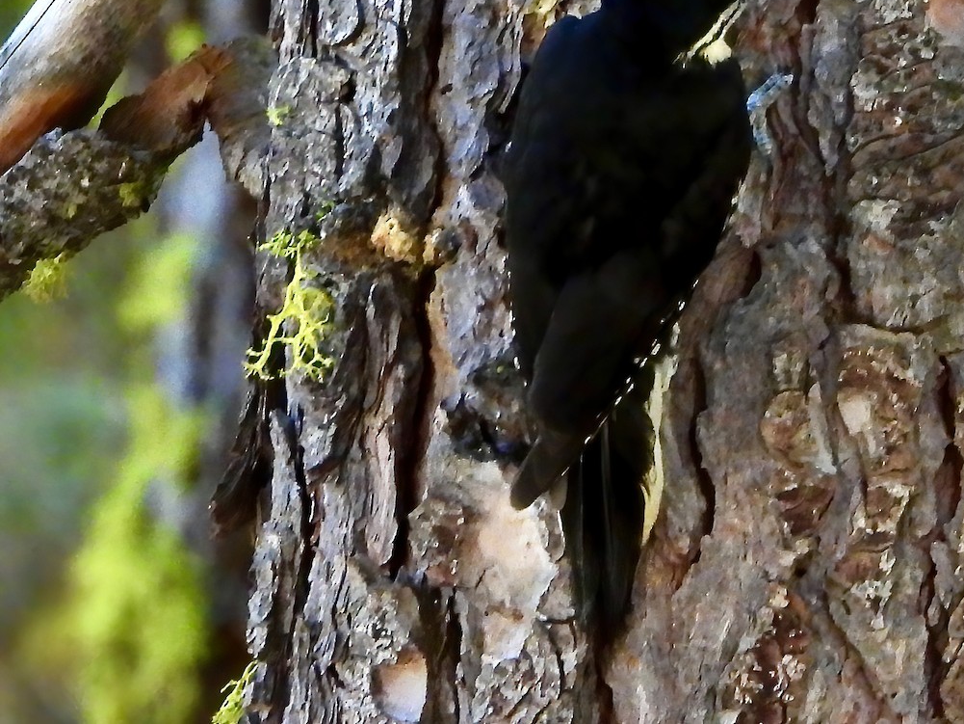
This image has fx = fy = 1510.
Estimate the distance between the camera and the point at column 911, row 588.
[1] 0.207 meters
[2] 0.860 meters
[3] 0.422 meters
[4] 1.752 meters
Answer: [3]
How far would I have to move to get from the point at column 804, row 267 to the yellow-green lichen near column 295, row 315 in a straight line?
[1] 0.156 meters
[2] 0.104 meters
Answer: [1]
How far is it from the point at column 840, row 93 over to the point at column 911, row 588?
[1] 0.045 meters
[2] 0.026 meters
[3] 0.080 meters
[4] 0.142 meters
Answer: [4]
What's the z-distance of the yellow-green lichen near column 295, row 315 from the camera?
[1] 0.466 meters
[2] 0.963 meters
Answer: [1]
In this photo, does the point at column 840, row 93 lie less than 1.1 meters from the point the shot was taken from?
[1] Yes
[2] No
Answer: [1]
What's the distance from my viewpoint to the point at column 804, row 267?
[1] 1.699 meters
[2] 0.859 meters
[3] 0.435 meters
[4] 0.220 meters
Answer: [3]
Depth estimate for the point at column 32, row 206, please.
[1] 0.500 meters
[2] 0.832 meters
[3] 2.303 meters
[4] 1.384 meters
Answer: [1]
